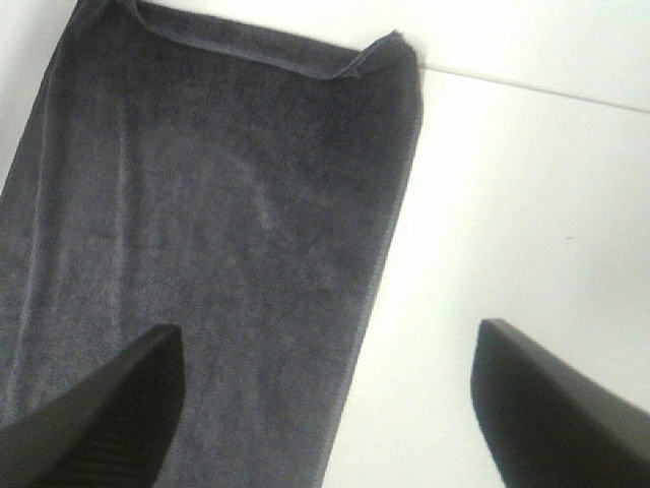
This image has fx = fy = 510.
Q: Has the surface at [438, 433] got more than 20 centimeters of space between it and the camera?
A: yes
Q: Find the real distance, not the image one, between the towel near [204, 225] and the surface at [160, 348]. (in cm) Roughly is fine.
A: Going straight from the towel near [204, 225] to the surface at [160, 348] covers 28 centimeters.
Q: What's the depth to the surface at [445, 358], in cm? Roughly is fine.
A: The distance between the lens and the surface at [445, 358] is 33 centimeters.
